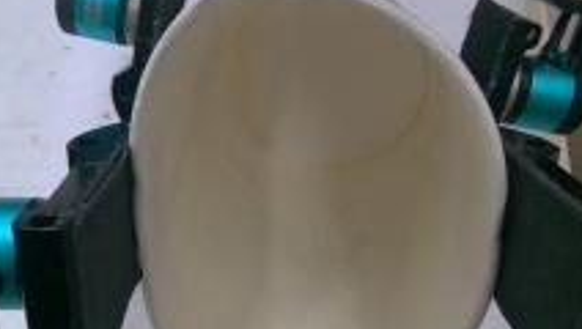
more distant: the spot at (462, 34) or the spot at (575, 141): The spot at (575, 141).
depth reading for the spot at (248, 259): 12.0cm.
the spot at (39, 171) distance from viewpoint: 26.7cm.
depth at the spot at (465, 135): 9.8cm.
